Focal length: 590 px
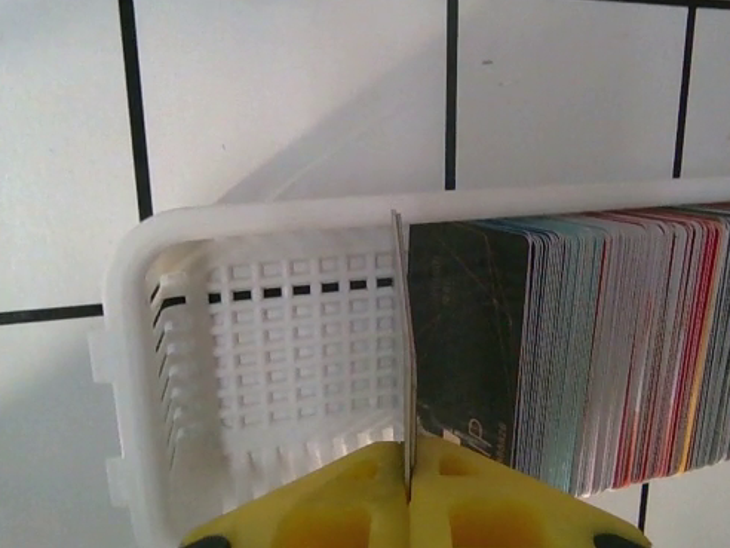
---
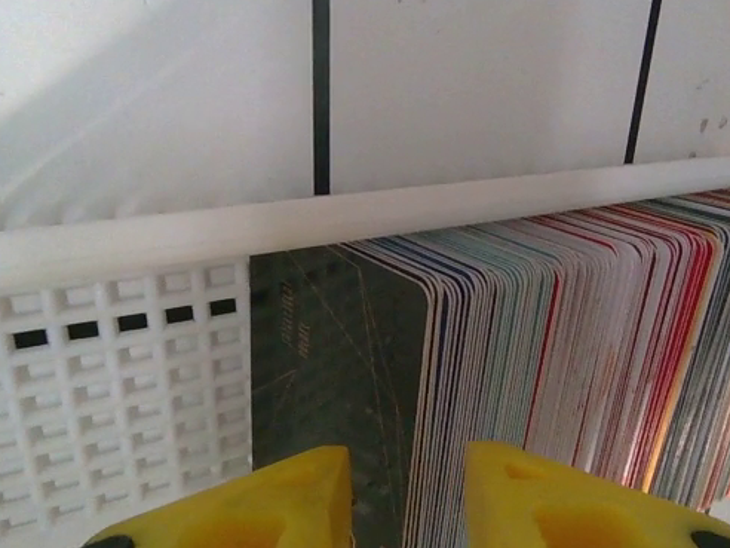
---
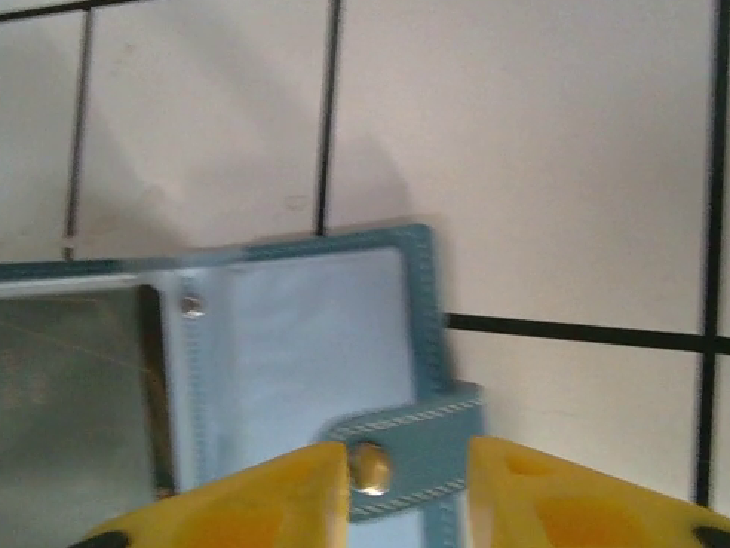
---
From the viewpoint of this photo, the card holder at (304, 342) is 6.5 inches away.
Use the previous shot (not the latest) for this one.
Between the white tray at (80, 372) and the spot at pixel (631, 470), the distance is 4.8 inches.
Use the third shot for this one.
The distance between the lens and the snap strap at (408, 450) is 5.4 inches.
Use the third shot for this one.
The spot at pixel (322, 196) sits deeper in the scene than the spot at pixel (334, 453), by 3.2 inches.
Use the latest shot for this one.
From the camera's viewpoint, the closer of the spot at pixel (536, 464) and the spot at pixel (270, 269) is the spot at pixel (536, 464).
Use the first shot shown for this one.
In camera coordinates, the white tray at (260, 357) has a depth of 7.7 inches.
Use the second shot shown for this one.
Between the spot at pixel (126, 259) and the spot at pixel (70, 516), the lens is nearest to the spot at pixel (126, 259).
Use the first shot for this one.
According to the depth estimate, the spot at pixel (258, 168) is 7.3 inches from the camera.
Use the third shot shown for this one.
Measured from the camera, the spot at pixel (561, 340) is 5.5 inches away.
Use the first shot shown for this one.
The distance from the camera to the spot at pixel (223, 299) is 7.4 inches.
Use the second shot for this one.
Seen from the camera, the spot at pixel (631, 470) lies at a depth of 5.2 inches.
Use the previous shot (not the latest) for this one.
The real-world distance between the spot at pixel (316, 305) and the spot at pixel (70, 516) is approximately 3.2 inches.
